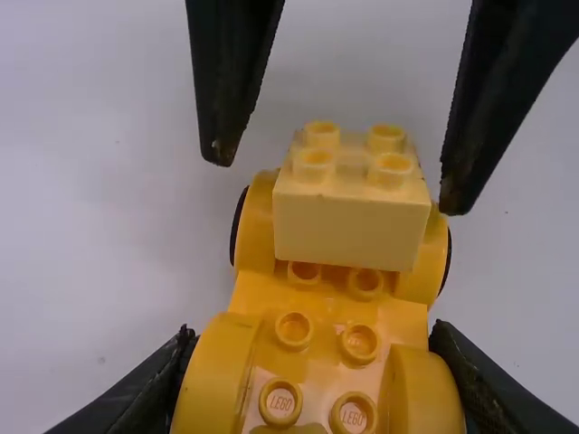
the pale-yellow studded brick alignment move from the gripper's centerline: 1.1 centimeters to the right and 3.8 centimeters up.
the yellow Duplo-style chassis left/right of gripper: Right.
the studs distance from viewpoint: 7.7 centimeters.
